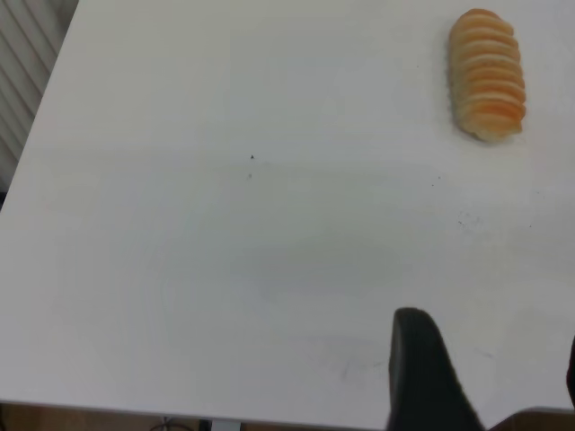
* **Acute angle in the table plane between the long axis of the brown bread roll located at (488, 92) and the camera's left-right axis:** 85 deg
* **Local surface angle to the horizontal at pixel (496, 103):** 14 deg
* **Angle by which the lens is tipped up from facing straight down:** 28 deg
